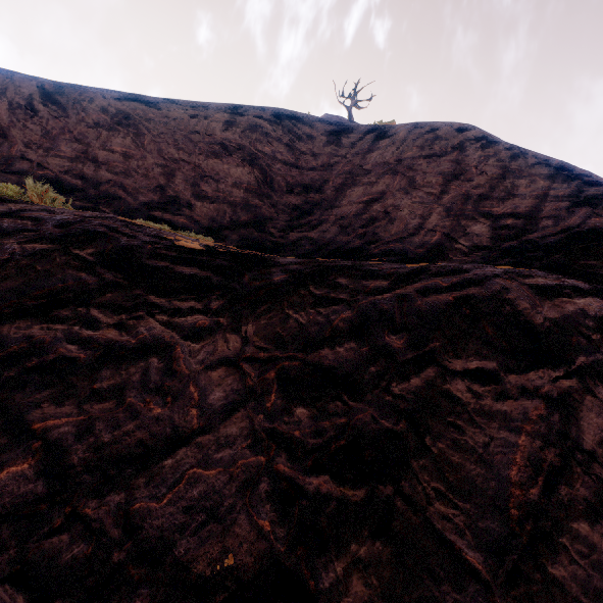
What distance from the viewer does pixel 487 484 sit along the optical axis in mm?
2137

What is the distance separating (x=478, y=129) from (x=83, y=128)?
10.1 m

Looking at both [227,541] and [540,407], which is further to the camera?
[540,407]

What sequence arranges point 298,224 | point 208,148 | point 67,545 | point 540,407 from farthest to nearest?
point 208,148 > point 298,224 > point 540,407 > point 67,545

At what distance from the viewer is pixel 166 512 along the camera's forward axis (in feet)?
6.09

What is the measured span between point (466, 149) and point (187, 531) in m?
9.38

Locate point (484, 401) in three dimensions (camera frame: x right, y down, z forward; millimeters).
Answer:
(1429, 785, 2595)

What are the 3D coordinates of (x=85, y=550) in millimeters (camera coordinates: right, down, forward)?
(-1127, 1296, 1670)

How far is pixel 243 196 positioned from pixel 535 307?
695 cm

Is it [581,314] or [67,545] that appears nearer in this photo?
[67,545]

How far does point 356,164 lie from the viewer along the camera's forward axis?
9.32 metres

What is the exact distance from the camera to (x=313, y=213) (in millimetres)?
8436

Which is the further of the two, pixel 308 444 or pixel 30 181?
pixel 30 181

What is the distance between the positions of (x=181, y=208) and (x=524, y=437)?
24.2 feet

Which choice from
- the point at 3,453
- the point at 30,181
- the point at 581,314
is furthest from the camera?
the point at 30,181

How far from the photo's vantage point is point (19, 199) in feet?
17.1

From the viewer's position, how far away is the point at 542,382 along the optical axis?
267 cm

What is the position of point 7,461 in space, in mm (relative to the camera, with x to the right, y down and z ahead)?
(-1799, 980, 1952)

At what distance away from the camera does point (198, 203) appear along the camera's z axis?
7700mm

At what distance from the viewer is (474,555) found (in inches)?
72.3

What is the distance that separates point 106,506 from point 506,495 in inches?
95.1

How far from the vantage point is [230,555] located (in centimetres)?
172

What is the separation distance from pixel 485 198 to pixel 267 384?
6.53 meters
